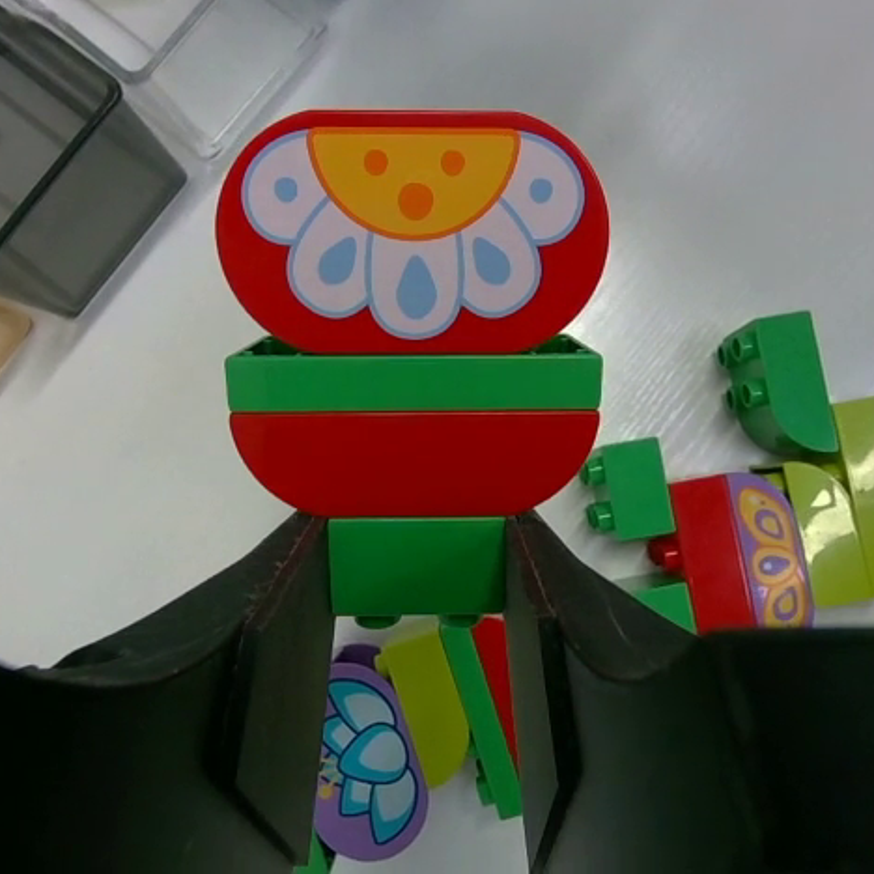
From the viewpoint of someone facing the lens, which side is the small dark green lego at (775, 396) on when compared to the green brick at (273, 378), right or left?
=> Left
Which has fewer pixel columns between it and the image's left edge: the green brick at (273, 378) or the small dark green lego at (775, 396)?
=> The green brick
